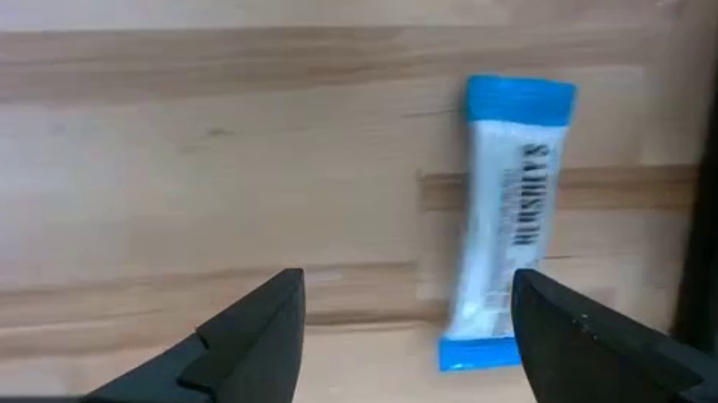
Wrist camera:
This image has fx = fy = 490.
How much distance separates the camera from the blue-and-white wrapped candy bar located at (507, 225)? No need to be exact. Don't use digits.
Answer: One hundred forty-six millimetres
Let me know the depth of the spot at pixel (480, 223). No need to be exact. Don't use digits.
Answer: One hundred forty-six millimetres
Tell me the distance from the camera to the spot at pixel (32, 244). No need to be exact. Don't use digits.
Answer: One hundred fifty millimetres
